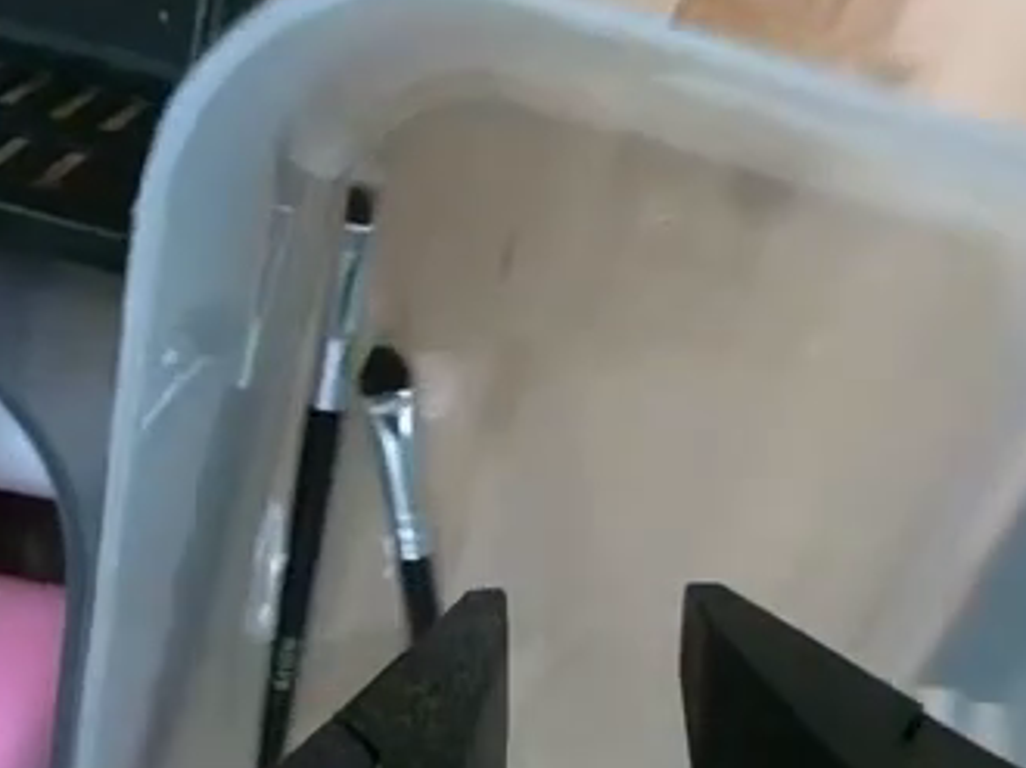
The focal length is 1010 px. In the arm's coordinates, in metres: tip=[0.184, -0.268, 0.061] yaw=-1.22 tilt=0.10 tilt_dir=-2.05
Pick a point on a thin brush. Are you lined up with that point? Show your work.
Thin brush: at (346, 303)
Going straight down, the gripper lands at: (537, 396)
Gap right in the picture ≈ -0.031 m
Gap up in the picture ≈ 0.017 m
Picture right, in the arm's axes = (cos(yaw), sin(yaw)) = (cos(-1.22), sin(-1.22)) = (0.344, -0.939)
Picture up, in the arm's axes = (-sin(yaw), cos(yaw)) = (0.939, 0.344)
Move = gap right × picture right + gap up × picture up = -0.031 × (0.344, -0.939) + 0.017 × (0.939, 0.344) = (0.005, 0.035) m
New position = tip + move = (0.184, -0.268) + (0.005, 0.035) = (0.189, -0.233) m
Distance to move = √(0.005² + 0.035²) = 0.035 m
Lined up (within 0.02 m)? 0.035 ≥ 0.02, so no
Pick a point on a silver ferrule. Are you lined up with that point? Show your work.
Silver ferrule: at (393, 408)
Going straight down, the gripper lands at: (537, 396)
Gap right in the picture ≈ -0.024 m
Gap up in the picture ≈ -0.002 m
Picture right, in the arm's axes = (cos(yaw), sin(yaw)) = (cos(-1.22), sin(-1.22)) = (0.344, -0.939)
Picture up, in the arm's axes = (-sin(yaw), cos(yaw)) = (0.939, 0.344)
Move = gap right × picture right + gap up × picture up = -0.024 × (0.344, -0.939) + (-0.002) × (0.939, 0.344) = (-0.010, 0.022) m
New position = tip + move = (0.184, -0.268) + (-0.010, 0.022) = (0.174, -0.246) m
Distance to move = √((-0.010)² + 0.022²) = 0.024 m
Lined up (within 0.02 m)? 0.024 ≥ 0.02, so no
